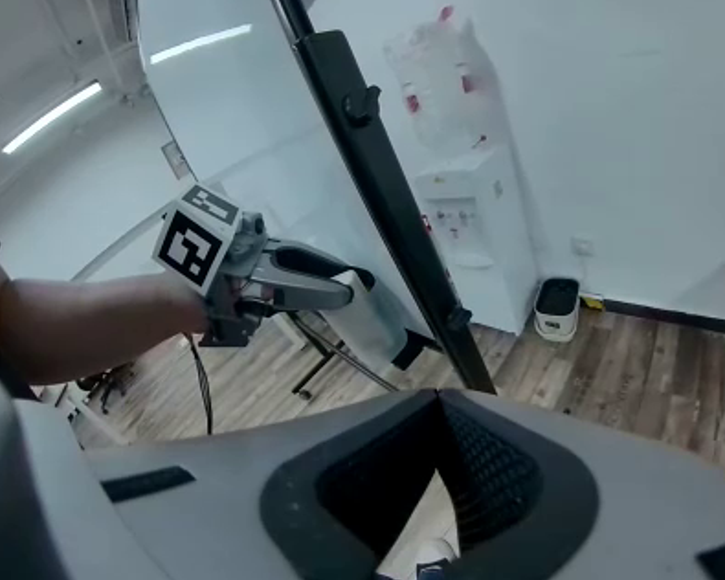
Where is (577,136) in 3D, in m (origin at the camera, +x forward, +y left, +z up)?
(0.657, -0.700, 0.516)

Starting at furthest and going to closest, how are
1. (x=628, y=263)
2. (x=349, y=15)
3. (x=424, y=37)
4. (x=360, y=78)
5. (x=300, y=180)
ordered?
(x=349, y=15), (x=628, y=263), (x=424, y=37), (x=300, y=180), (x=360, y=78)

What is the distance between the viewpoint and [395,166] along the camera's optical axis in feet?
0.63

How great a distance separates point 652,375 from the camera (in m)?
0.68

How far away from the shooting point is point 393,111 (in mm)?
948

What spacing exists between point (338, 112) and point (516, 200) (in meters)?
1.05

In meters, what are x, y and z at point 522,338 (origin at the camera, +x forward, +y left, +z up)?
(1.166, -0.742, -0.250)

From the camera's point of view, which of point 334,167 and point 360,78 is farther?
point 334,167

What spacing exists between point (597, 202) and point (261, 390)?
2.21 metres

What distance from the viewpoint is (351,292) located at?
0.30m

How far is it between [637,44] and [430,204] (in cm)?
90.9

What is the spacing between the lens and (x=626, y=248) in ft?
2.45

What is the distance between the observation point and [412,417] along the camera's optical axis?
0.09m

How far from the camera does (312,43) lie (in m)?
0.14

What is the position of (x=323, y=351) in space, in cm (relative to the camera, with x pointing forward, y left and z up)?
(170.9, 23.6, -36.9)

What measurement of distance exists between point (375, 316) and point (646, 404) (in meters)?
1.11

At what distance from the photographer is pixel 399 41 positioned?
0.72m

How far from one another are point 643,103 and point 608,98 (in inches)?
4.40

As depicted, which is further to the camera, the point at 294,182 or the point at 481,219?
the point at 481,219

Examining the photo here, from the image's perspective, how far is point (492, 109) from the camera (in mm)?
833

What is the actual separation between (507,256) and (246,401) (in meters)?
1.92

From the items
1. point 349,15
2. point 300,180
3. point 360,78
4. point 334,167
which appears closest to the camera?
point 360,78

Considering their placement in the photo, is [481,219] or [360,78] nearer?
[360,78]
